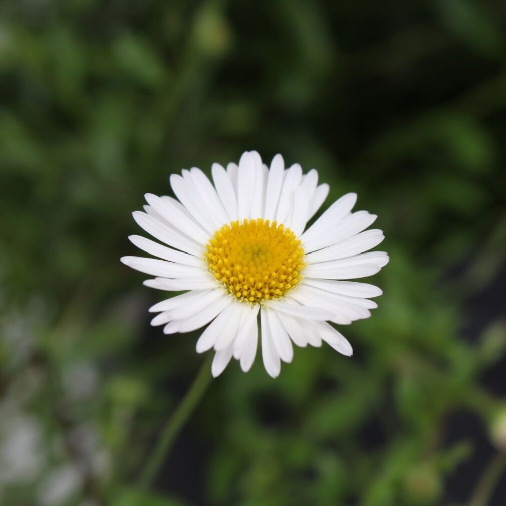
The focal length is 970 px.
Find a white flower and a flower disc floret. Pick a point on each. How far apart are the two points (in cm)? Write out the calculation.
White flower: at (257, 260), depth ≈ 8.1 cm
Flower disc floret: at (255, 259), depth ≈ 8.1 cm
Offset in the image plane ≈ 0.0 cm
Depth offset = 8.1 − 8.1 = 0.0 cm
Total distance = √(offset in the image plane² + depth offset²) = √(0.0² + 0.0²) = 0.0 cm
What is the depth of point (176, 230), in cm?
8.0
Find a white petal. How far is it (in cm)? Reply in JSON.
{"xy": [162, 267], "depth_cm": 7.5}
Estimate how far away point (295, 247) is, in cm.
8.2
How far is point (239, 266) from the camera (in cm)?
7.9
